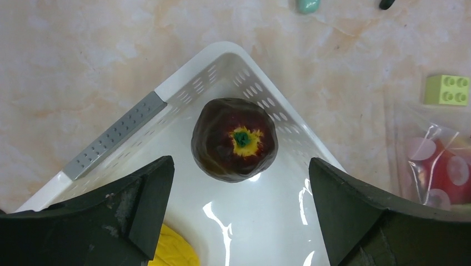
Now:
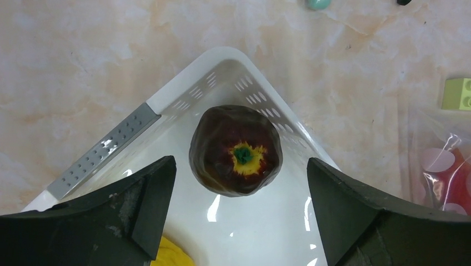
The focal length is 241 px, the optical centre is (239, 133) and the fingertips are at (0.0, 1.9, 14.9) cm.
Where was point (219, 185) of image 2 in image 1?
[220, 167]
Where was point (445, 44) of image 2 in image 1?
[424, 44]
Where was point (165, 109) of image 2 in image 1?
[171, 98]
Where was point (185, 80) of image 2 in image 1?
[188, 72]
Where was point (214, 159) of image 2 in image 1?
[216, 142]
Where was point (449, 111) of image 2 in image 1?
[430, 106]
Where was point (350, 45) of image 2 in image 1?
[338, 46]
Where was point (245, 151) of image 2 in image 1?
[243, 135]
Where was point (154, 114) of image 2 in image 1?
[161, 101]
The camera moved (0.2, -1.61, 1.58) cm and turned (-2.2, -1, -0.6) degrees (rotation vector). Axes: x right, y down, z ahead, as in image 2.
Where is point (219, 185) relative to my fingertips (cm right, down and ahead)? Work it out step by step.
Same point in image 1: (220, 167)
Lens distortion: small
Without the rotation = (220, 167) rotated by (2.2, 1, 0.6) degrees = (224, 157)
Shift in y = 157 - 185 = -28 px
Pixels from centre = 157 - 133 = 24 px
Depth = (focal length * move down - pixels from centre * move ahead) / shift = (241 * (-1.61) - 24 * 1.58) / (-28) = (-388.01 - 37.92) / (-28) = -425.93 / (-28) = 15.2 cm
Right of the camera = (x - centre x) * depth / focal length = (219 - 239) * 15.2 / 241 = -1.3 cm
Down from the camera = (y - centre y) * depth / focal length = (185 - 133) * 15.2 / 241 = 3.3 cm
From the fingertips = (right, down, depth) - fingertips = (-1.3, 3.3, 15.2) - (0.0, 1.9, 14.9) = (-1.3, 1.4, 0.3) cm
Between the fingers? maybe
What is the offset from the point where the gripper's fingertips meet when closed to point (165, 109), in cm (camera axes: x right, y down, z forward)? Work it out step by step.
Same point in image 1: (171, 98)
Lens distortion: small
Without the rotation = (171, 98) rotated by (2.2, 1, 0.6) degrees = (176, 88)
Shift in y = 88 - 109 = -21 px
Pixels from centre = 88 - 133 = -45 px
Depth = (focal length * move down - pixels from centre * move ahead) / shift = (241 * (-1.61) - (-45) * 1.58) / (-21) = (-388.01 - (-71.1)) / (-21) = -316.91 / (-21) = 15.1 cm
Right of the camera = (x - centre x) * depth / focal length = (165 - 239) * 15.1 / 241 = -4.6 cm
Down from the camera = (y - centre y) * depth / focal length = (109 - 133) * 15.1 / 241 = -1.5 cm
From the fingertips = (right, down, depth) - fingertips = (-4.6, -1.5, 15.1) - (0.0, 1.9, 14.9) = (-4.6, -3.4, 0.2) cm
Between the fingers? no
